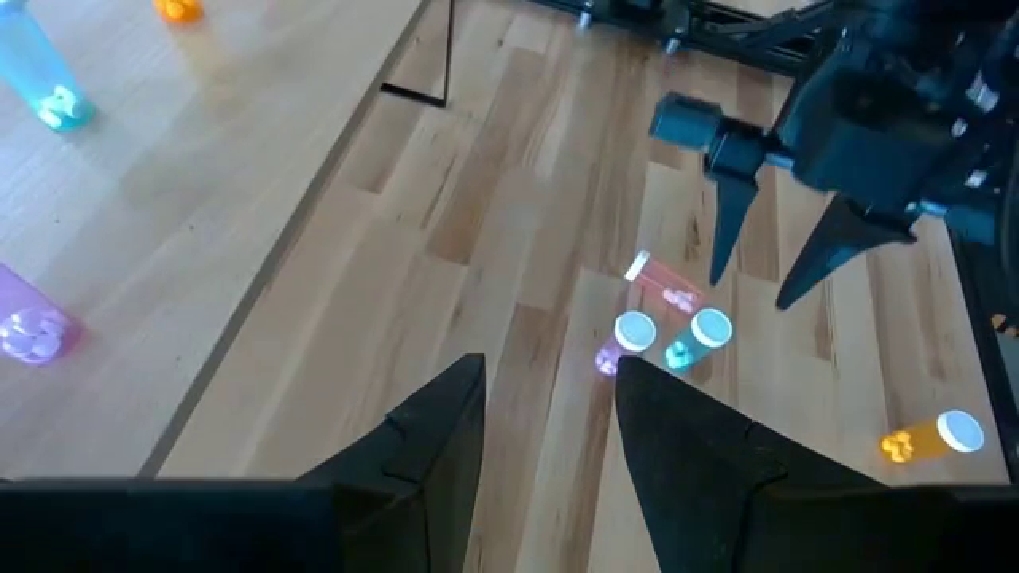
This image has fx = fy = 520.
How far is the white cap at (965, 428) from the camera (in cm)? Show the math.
Real size ≈ 2.5 cm
Endpoints: (944, 439), (979, 422)
Size in the image = sqrt((979 - 944)^2 + (439 - 422)^2) = 39 px
Depth = focal length * real size / size in the image = 520 * 2.5 / 39 = 33.3 cm
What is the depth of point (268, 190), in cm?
24.9
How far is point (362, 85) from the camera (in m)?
0.291
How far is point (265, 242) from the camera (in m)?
0.235
